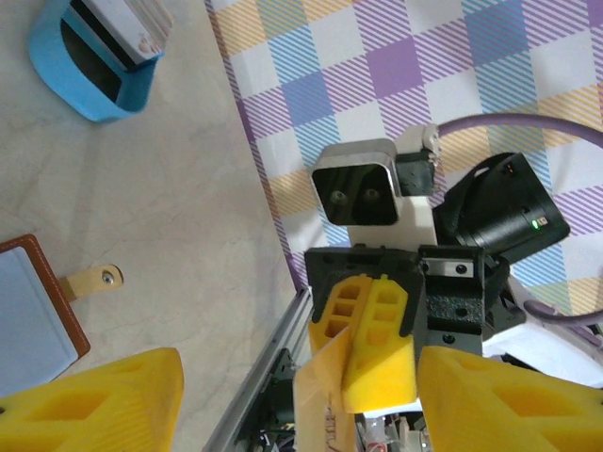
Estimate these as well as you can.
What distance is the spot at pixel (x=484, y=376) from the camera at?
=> Approximately 7.2 centimetres.
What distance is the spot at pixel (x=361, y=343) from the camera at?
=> Approximately 16.4 centimetres.
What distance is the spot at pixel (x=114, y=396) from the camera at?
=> Approximately 6.7 centimetres.
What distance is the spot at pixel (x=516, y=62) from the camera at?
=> Approximately 64.3 centimetres.
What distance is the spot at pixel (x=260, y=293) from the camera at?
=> Approximately 62.3 centimetres.
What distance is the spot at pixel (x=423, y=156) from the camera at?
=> Approximately 18.4 centimetres.
